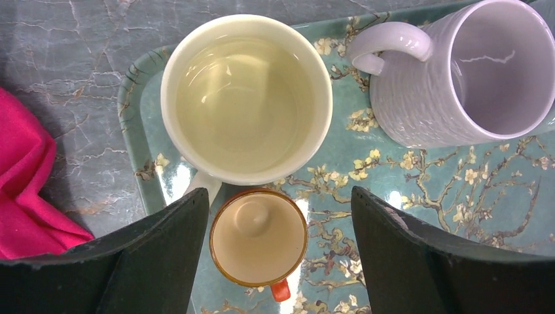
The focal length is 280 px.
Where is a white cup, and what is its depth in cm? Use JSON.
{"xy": [461, 71], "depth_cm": 25.3}
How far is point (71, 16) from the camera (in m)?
0.206
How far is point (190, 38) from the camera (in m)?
0.138
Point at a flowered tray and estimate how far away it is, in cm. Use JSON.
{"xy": [476, 189], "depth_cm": 28.4}
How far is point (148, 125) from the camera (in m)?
0.217
